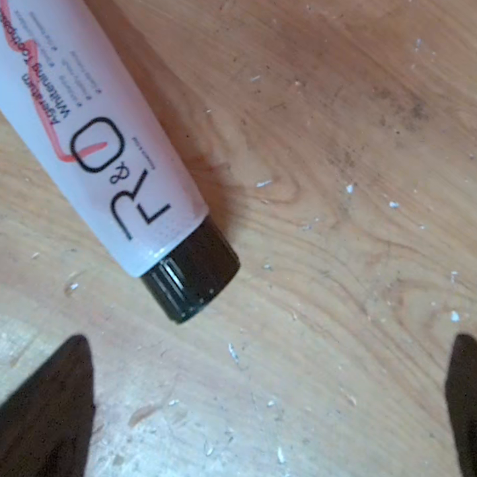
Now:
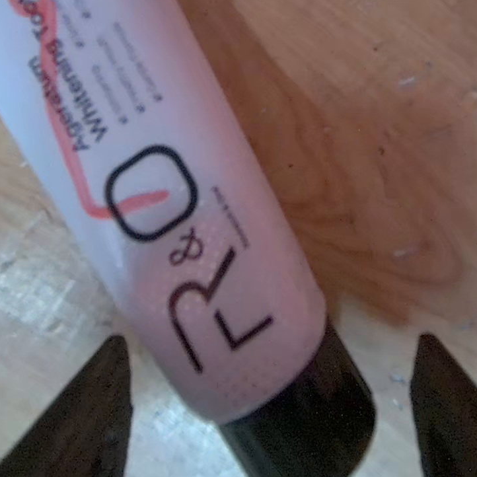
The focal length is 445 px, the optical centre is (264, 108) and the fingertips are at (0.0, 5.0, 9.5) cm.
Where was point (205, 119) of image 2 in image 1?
[126, 100]
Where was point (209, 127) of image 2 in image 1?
[129, 105]
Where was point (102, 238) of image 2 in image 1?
[68, 173]
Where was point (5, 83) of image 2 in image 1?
[6, 90]
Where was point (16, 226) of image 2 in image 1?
[9, 191]
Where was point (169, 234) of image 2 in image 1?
[109, 167]
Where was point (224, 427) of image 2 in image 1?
[145, 276]
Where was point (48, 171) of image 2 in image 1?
[34, 138]
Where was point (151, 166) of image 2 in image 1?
[96, 129]
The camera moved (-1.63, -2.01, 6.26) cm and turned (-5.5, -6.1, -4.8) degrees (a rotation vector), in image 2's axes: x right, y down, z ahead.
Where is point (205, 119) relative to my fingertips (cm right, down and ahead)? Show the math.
Same point in image 1: (126, 100)
Lens distortion: small
Corrected for the turn = (126, 100) rotated by (5.5, 6.1, 4.8) degrees = (179, 48)
Parallax in y = 48 - 119 = -71 px
Pixels from centre = 48 - 108 = -60 px
Depth = (focal length * move down - pixels from centre * move ahead) / parallax = (445 * (-2.01) - (-60) * 6.26) / (-71) = (-894.45 - (-375.6)) / (-71) = -518.85 / (-71) = 7.3 cm
Right of the camera = (x - centre x) * depth / focal length = (205 - 264) * 7.3 / 445 = -1.0 cm
Down from the camera = (y - centre y) * depth / focal length = (119 - 108) * 7.3 / 445 = 0.2 cm
From the fingertips = (right, down, depth) - fingertips = (-1.0, 0.2, 7.3) - (0.0, 5.0, 9.5) = (-1.0, -4.8, -2.2) cm
Between the fingers? no
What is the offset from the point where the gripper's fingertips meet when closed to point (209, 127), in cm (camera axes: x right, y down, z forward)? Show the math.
Same point in image 1: (129, 105)
Lens distortion: small
Corrected for the turn = (129, 105) rotated by (5.5, 6.1, 4.8) degrees = (181, 54)
Parallax in y = 54 - 127 = -73 px
Pixels from centre = 54 - 108 = -54 px
Depth = (focal length * move down - pixels from centre * move ahead) / parallax = (445 * (-2.01) - (-54) * 6.26) / (-73) = (-894.45 - (-338.04)) / (-73) = -556.41 / (-73) = 7.6 cm
Right of the camera = (x - centre x) * depth / focal length = (209 - 264) * 7.6 / 445 = -0.9 cm
Down from the camera = (y - centre y) * depth / focal length = (127 - 108) * 7.6 / 445 = 0.3 cm
From the fingertips = (right, down, depth) - fingertips = (-0.9, 0.3, 7.6) - (0.0, 5.0, 9.5) = (-0.9, -4.7, -1.9) cm
Between the fingers? no
